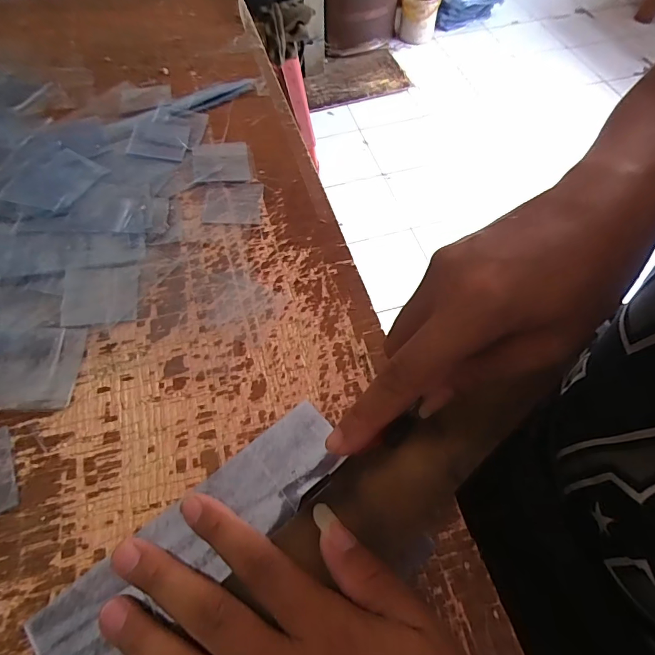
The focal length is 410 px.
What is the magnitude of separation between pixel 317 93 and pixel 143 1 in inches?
65.19

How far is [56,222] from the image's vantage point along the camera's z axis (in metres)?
0.307

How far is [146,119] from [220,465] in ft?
1.019

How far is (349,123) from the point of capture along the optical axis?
6.080 feet

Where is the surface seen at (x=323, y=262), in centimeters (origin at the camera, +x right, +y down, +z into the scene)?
(-0.3, -4.9, 31.0)

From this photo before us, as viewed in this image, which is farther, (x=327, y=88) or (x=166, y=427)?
(x=327, y=88)

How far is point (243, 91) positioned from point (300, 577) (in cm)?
41.5

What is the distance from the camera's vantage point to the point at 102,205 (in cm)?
31.6

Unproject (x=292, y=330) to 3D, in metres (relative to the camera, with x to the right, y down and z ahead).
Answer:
(-0.024, 0.002, 0.280)

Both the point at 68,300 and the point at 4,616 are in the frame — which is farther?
the point at 68,300

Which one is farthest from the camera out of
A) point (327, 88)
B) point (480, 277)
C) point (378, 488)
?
point (327, 88)

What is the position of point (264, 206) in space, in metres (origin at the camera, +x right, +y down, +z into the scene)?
(-0.051, -0.099, 0.337)

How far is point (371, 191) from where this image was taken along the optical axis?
1641mm

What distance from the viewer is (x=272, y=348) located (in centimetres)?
27.2

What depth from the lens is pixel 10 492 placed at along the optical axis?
0.727ft

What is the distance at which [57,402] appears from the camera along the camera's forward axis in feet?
0.812

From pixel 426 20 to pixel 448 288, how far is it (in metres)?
2.596

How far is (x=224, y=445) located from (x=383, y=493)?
9.4 centimetres

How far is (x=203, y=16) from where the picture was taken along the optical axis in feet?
1.573

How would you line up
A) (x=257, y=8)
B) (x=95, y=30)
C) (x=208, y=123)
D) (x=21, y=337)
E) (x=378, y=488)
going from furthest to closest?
1. (x=257, y=8)
2. (x=95, y=30)
3. (x=208, y=123)
4. (x=21, y=337)
5. (x=378, y=488)

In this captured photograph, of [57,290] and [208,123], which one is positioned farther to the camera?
[208,123]

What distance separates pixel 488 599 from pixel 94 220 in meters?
0.350

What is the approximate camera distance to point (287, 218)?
33.0cm
